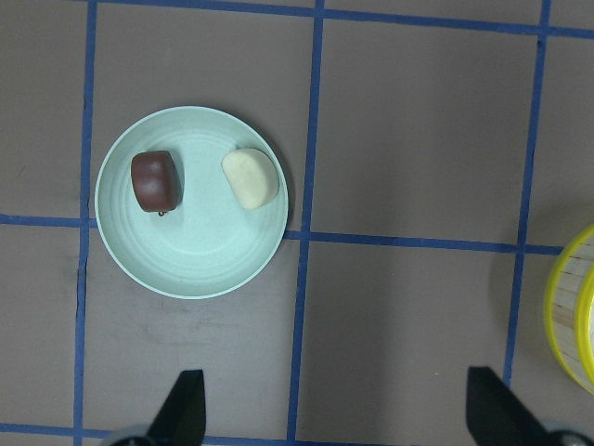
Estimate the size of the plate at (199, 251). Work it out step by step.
Real size ≈ 20.1 cm
Opposite edges: (179, 107), (203, 297)
Size in pixels = √((203 − 179)² + (297 − 107)²) = 192 px
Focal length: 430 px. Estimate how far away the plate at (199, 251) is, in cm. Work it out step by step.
Depth = focal length × real size ÷ size in pixels = 430 × 20.1 ÷ 192 = 45.0 cm
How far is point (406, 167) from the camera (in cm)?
47.6
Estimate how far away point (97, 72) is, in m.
0.46
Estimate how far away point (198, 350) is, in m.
0.48
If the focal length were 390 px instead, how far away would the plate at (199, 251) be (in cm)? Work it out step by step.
Depth = focal length × real size ÷ size in pixels = 390 × 20.1 ÷ 192 = 40.8 cm
